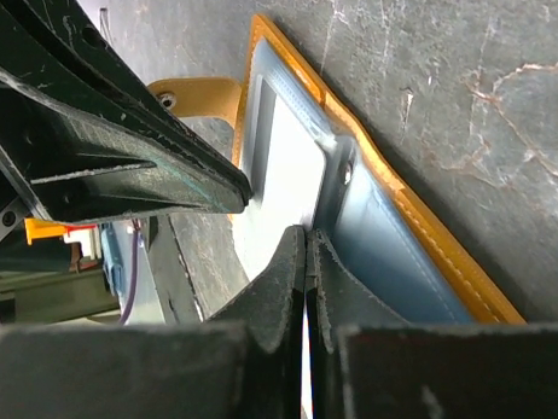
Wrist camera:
In this picture, how far from the camera is the surface at column 487, row 122?
9.0 cm
How much deeper does the surface at column 221, row 233 sit in the image than the surface at column 539, row 297?
18.4 cm
Which is farther from the spot the photo was taken from, the surface at column 64, row 186 or the surface at column 275, row 123?
the surface at column 64, row 186
The surface at column 487, row 122 is how far from the surface at column 275, row 123?
8.4 cm
